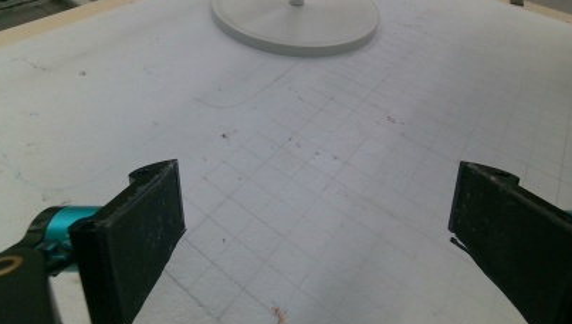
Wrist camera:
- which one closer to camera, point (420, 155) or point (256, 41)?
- Between point (420, 155) and point (256, 41), the one that comes first in depth is point (420, 155).
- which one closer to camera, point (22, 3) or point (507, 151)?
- Between point (22, 3) and point (507, 151), the one that comes first in depth is point (507, 151).
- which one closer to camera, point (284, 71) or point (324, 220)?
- Between point (284, 71) and point (324, 220), the one that comes first in depth is point (324, 220).
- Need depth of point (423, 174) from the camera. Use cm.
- Point (423, 174) has a depth from the camera of 23.6 centimetres.
